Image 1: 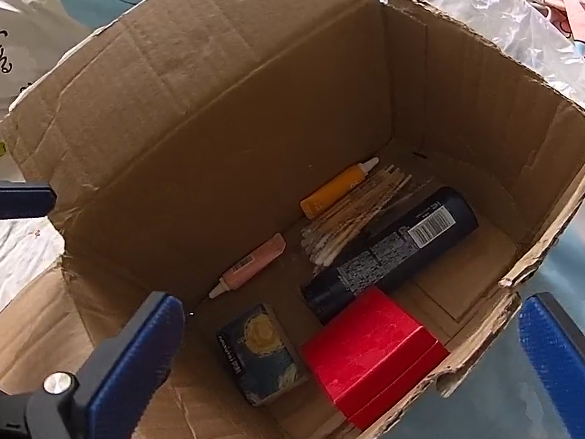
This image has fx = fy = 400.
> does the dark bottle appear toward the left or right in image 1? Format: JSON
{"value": "right"}
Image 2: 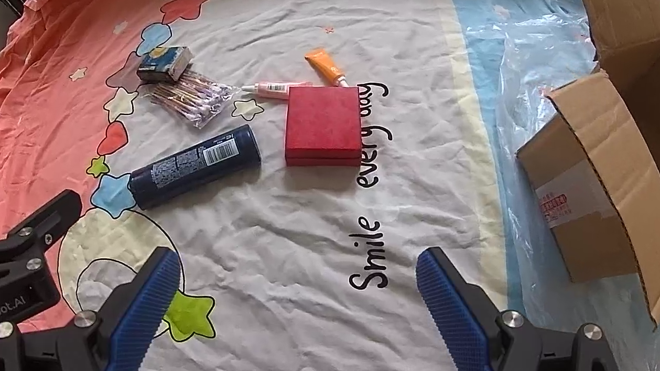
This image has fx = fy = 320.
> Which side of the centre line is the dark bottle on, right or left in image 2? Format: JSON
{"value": "left"}
